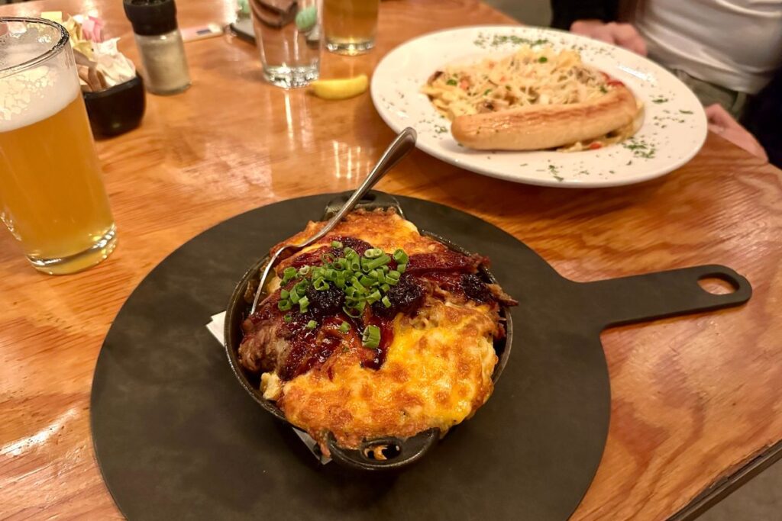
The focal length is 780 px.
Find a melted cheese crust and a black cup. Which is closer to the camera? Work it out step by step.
Melted cheese crust: at (410, 368), depth: about 41.9 cm
Black cup: at (117, 107), depth: about 63.9 cm
Comparison: 41.9 < 63.9
Closer to the camera: melted cheese crust
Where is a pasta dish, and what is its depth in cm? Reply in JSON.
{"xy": [533, 101], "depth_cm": 69.5}
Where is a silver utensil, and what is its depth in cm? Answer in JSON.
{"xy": [351, 203], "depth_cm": 50.7}
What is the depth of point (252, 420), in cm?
44.8
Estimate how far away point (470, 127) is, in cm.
59.9
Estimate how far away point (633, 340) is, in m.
0.501
